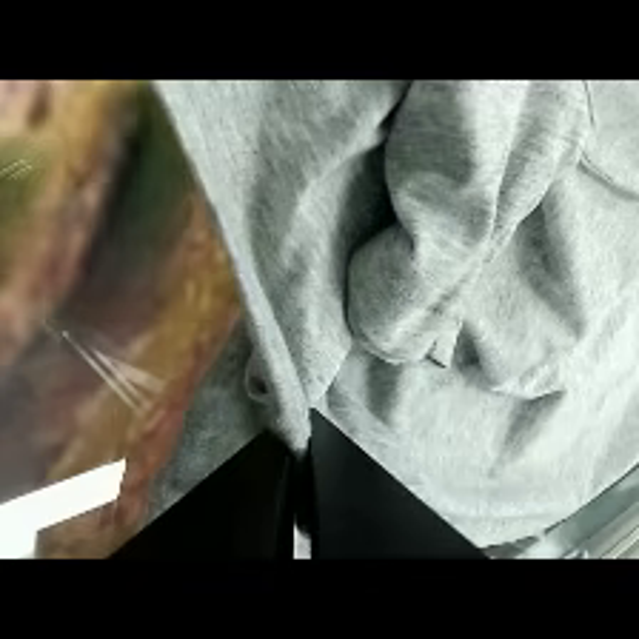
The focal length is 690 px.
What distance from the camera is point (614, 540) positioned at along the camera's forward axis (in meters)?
0.528

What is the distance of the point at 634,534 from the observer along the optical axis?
554mm
